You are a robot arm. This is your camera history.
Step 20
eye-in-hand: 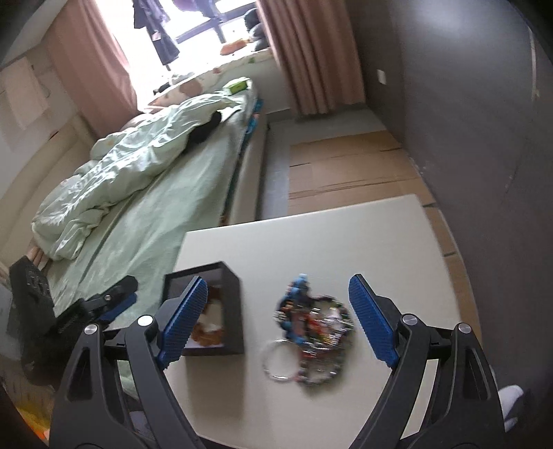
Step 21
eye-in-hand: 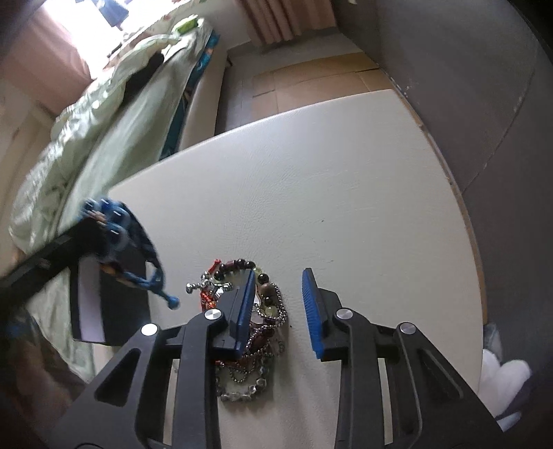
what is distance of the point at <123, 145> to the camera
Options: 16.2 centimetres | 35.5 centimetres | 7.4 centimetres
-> 35.5 centimetres
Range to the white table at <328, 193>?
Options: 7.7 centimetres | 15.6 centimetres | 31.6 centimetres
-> 15.6 centimetres
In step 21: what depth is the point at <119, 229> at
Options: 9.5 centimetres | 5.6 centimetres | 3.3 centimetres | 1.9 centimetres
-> 9.5 centimetres
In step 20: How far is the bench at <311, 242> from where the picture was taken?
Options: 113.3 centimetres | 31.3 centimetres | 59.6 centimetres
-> 31.3 centimetres
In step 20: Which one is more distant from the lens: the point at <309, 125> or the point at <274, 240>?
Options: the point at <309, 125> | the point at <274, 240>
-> the point at <309, 125>
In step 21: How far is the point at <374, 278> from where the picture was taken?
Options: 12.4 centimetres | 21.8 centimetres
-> 12.4 centimetres
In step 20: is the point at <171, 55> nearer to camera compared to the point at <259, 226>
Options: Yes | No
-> No
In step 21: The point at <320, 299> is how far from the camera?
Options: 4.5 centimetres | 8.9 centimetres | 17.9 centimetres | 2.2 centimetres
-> 8.9 centimetres
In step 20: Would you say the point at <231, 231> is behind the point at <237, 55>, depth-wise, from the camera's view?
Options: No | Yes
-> No
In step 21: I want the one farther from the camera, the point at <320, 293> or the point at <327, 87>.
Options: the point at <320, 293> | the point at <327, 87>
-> the point at <327, 87>
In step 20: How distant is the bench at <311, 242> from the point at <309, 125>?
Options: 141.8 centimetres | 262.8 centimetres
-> 141.8 centimetres
